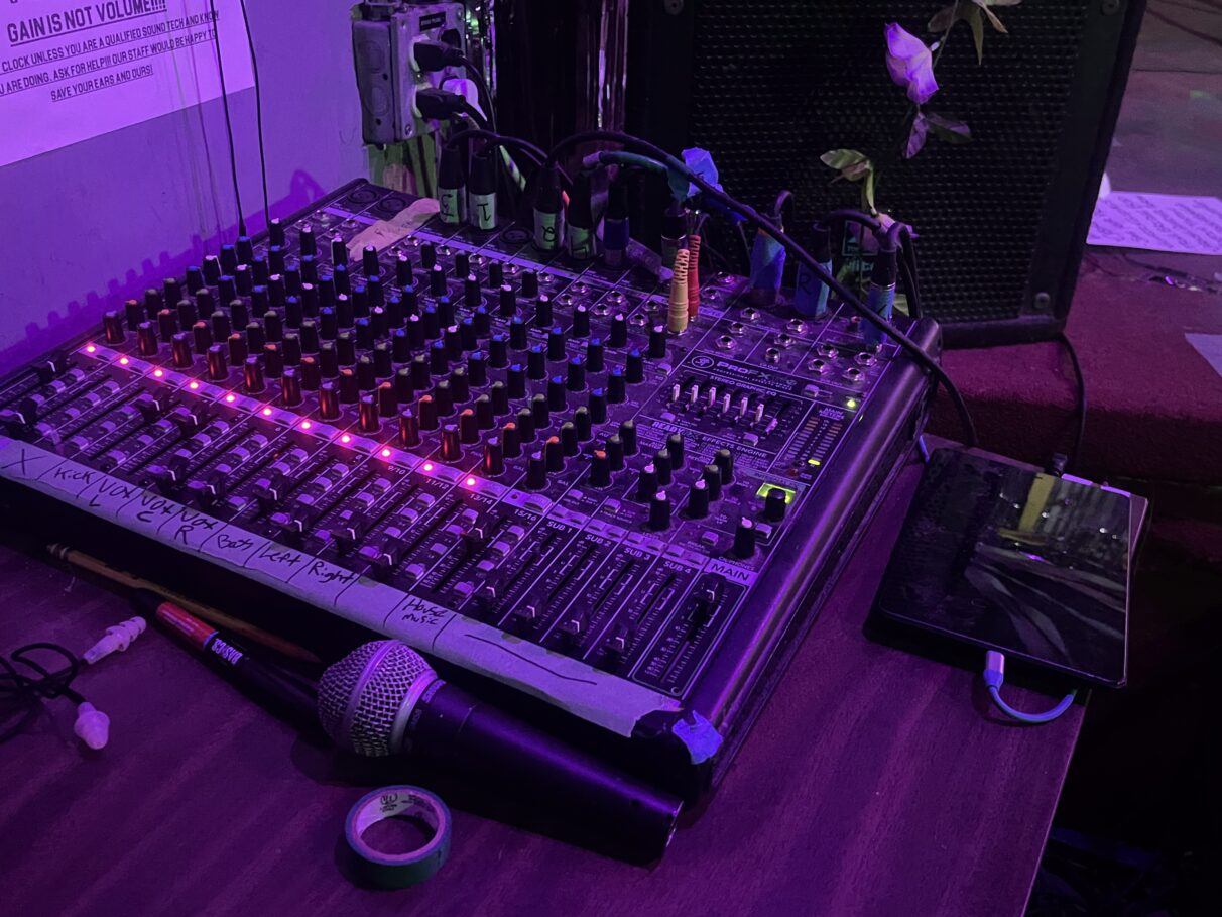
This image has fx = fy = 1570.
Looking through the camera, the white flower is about nine hundred ten millimetres away.
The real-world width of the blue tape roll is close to forty-four millimetres.
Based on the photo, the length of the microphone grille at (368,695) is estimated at fifty millimetres.
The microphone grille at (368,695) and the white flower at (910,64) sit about four hundred ninety-four millimetres from each other.
